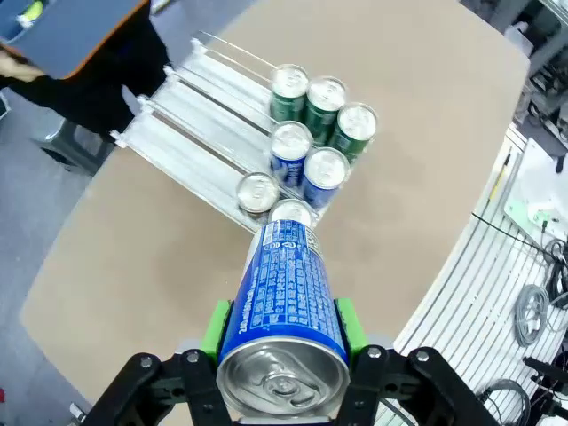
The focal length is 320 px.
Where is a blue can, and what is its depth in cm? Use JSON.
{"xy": [290, 139], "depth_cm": 37.6}
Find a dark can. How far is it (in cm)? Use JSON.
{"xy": [326, 90], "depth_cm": 38.5}
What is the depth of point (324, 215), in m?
0.51
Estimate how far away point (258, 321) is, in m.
0.11
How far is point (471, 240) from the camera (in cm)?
63.4
